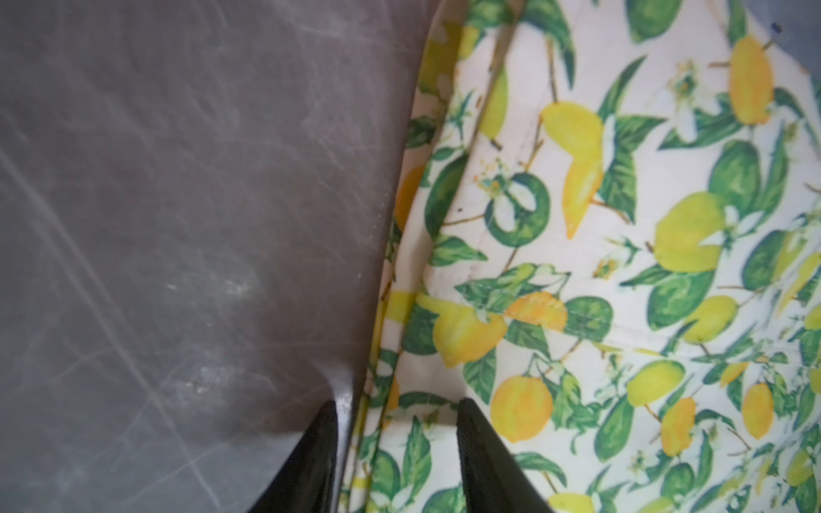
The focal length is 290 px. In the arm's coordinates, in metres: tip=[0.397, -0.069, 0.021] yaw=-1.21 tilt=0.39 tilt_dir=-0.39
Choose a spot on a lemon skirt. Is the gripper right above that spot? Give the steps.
Lemon skirt: pixel (600, 294)
Spot straight below the gripper: (398, 417)
Gap right in the picture: about 0.065 m
Gap up in the picture: about 0.037 m
Picture right, in the arm's axes = (cos(yaw), sin(yaw)) = (cos(-1.21), sin(-1.21)) = (0.353, -0.936)
Picture up, in the arm's axes = (-sin(yaw), cos(yaw)) = (0.936, 0.353)
Move = gap right * picture right + gap up * picture up = 0.065 * (0.353, -0.936) + 0.037 * (0.936, 0.353) = (0.058, -0.048) m
Goal = tip + move = (0.397, -0.069) + (0.058, -0.048) = (0.455, -0.117) m
Length of the move = sqrt(0.058^2 + (-0.048)^2) = 0.075 m
Lined up (within 0.02 m)? 0.075 >= 0.02, so no
